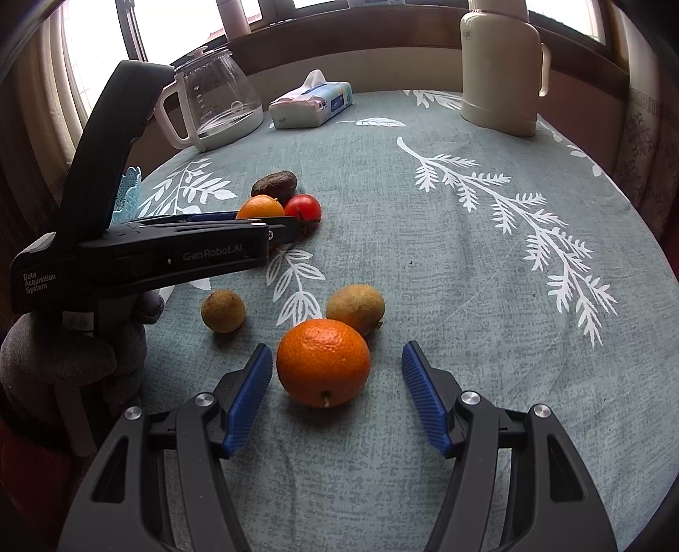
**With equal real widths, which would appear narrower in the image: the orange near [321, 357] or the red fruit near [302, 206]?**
The red fruit

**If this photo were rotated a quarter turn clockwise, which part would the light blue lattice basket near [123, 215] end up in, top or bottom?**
Top

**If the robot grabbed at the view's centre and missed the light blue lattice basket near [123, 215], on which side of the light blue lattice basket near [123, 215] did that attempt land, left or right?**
Right

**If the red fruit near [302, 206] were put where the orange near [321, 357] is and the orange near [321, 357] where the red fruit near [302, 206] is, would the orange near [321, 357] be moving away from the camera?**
Yes

